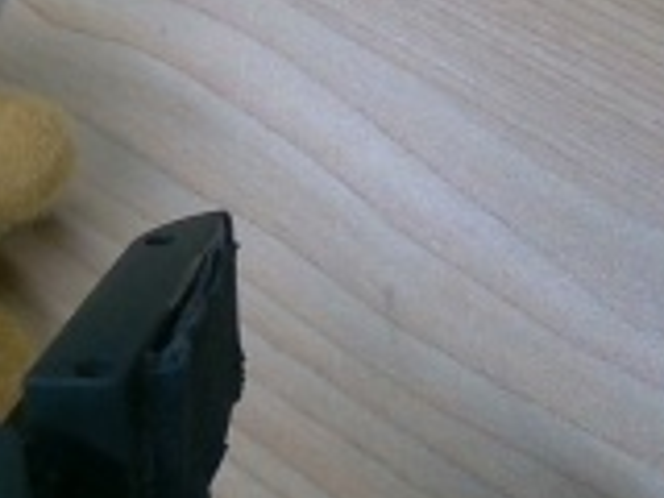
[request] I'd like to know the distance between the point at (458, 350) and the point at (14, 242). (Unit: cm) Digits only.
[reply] 8.3
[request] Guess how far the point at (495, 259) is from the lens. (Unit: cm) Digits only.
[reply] 15.2
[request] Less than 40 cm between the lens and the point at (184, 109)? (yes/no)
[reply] Yes.
